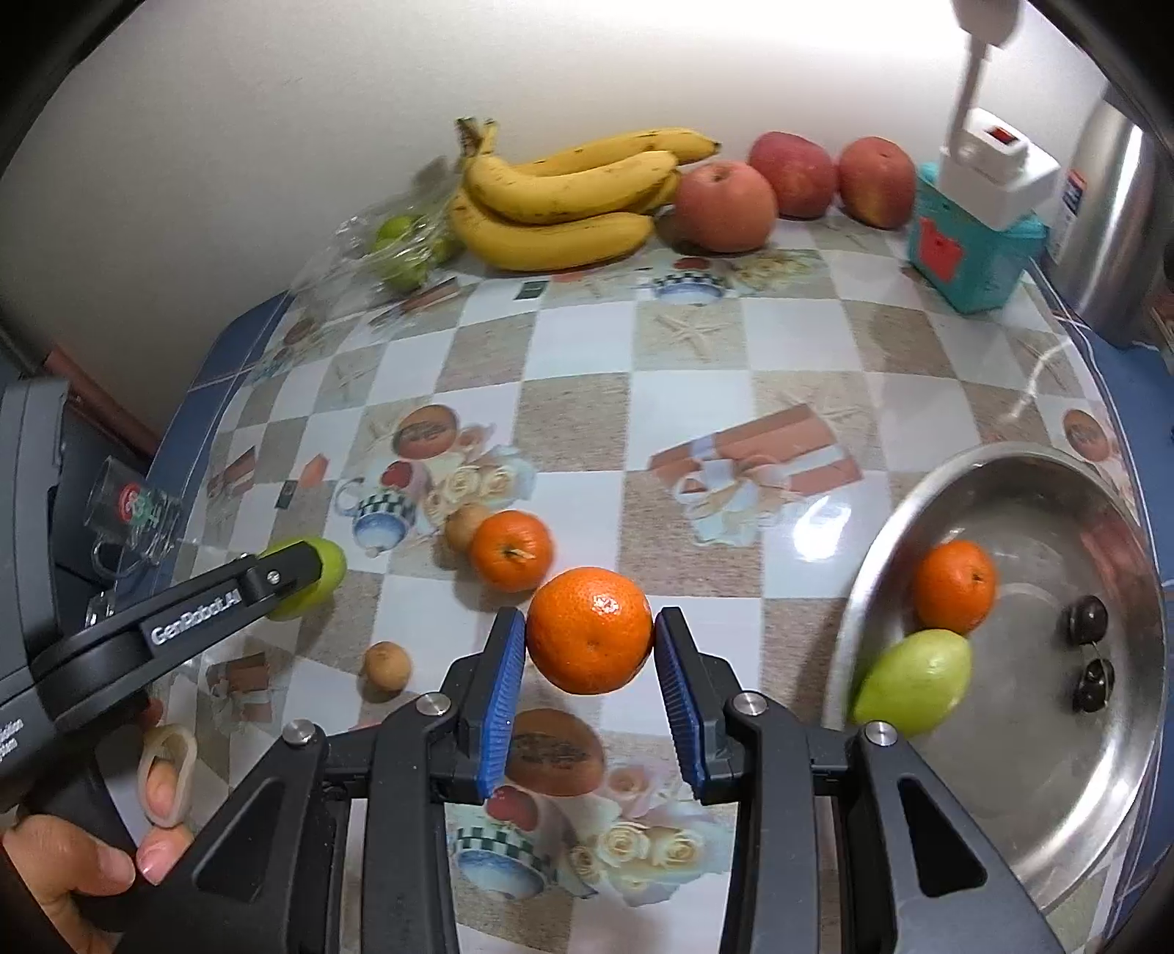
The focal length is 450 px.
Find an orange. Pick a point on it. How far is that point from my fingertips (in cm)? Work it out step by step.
Where the fingertips would meet: at (588, 628), depth ≈ 12.9 cm
Orange: at (588, 624), depth ≈ 11.4 cm
Ahead = object depth - fingertip depth = 11.4 - 12.9 = -1.5 cm
Right of the fingertips ≈ 0.0 cm
Down from the fingertips ≈ -0.5 cm
Total distance = √(ahead² + right² + down²) = √((-1.5)² + 0.0² + (-0.5)²) = 1.6 cm
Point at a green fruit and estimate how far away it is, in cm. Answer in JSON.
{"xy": [919, 677], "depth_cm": 12.1}
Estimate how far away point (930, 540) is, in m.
0.154
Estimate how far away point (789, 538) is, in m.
0.189
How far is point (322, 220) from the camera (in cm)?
40.6
